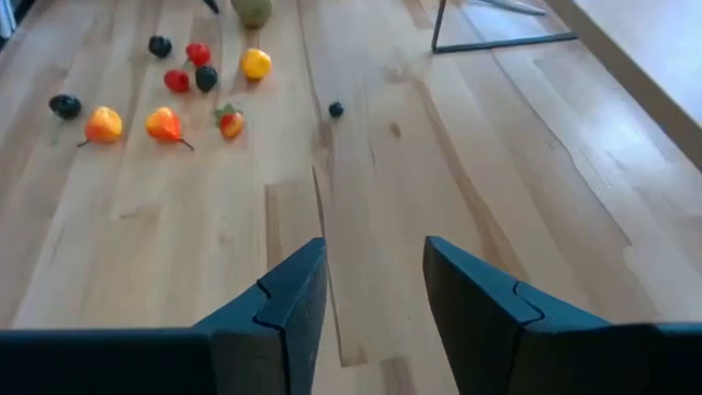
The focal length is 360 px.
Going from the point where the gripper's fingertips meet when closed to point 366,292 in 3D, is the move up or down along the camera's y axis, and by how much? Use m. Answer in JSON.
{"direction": "down", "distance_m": 0.050}

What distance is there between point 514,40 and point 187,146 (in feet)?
1.270

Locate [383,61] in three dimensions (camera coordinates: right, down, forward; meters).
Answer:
(0.040, -0.151, 0.406)

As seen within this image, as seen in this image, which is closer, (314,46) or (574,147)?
(574,147)

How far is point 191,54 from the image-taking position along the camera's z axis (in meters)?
0.401

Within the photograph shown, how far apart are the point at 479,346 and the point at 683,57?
0.598ft

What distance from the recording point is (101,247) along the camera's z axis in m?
0.279

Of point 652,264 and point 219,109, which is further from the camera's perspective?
point 219,109

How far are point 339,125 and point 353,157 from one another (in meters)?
0.043

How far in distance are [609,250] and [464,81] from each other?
0.700 feet

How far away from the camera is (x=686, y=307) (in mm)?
242

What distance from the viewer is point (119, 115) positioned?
0.367m

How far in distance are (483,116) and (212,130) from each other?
26.7 centimetres

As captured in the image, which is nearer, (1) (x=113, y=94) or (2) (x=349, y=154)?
(2) (x=349, y=154)

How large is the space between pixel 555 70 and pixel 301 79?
280 mm

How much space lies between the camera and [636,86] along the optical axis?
0.539 ft

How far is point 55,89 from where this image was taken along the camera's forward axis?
39.5 cm

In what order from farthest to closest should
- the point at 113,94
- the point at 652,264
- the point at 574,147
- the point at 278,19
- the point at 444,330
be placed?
1. the point at 278,19
2. the point at 113,94
3. the point at 574,147
4. the point at 652,264
5. the point at 444,330

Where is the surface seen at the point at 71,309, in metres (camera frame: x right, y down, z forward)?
(-0.196, 0.081, 0.251)

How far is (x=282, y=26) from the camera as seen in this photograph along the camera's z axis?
0.453 metres

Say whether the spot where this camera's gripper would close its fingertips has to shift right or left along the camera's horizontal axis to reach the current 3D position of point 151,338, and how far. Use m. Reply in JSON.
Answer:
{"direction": "left", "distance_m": 0.030}

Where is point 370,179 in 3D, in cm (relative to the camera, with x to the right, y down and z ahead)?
(1.9, -1.4, 31.2)

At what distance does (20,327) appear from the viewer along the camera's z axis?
9.67 inches

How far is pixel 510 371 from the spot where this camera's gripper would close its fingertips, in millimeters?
50

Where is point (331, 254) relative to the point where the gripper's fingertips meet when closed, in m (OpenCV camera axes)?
(-0.023, 0.026, 0.163)

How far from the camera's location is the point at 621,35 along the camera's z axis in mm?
176

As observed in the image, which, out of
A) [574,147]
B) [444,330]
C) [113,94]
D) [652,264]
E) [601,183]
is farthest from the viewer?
[113,94]
